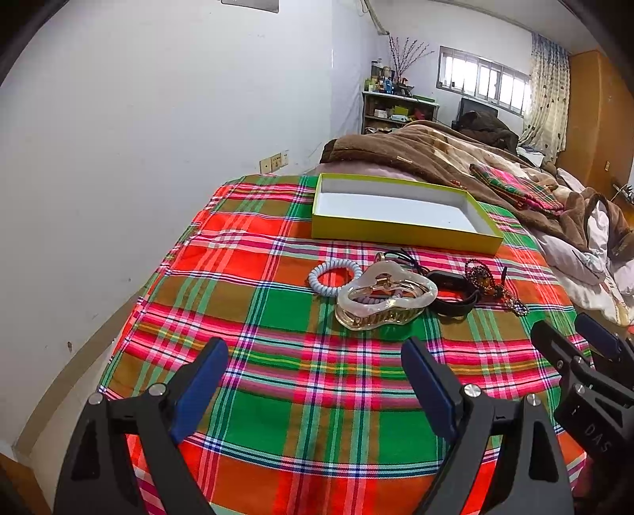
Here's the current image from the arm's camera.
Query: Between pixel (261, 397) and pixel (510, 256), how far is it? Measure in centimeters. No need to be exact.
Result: Approximately 39 centimeters.
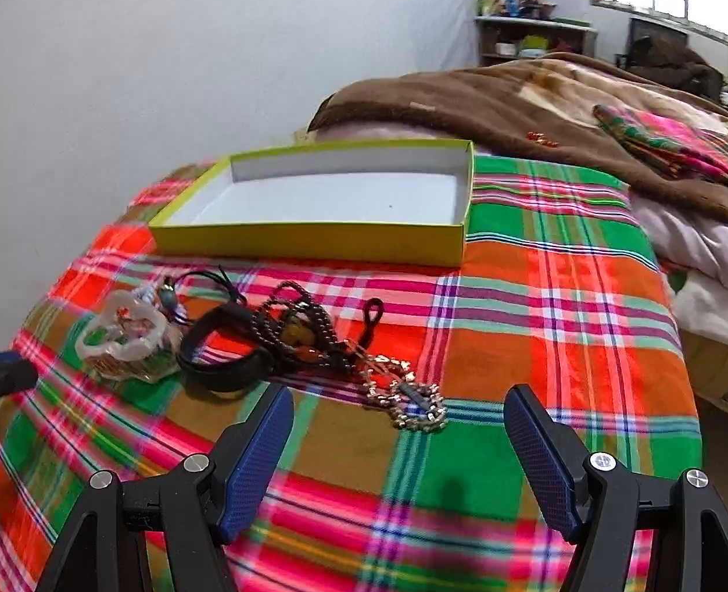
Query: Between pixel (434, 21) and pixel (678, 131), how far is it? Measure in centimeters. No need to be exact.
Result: Approximately 149 centimeters.
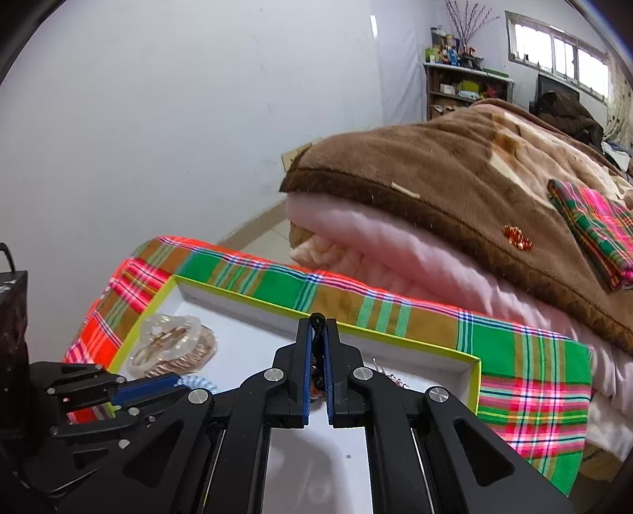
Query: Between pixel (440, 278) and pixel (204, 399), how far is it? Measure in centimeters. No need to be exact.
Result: Approximately 27 centimeters.
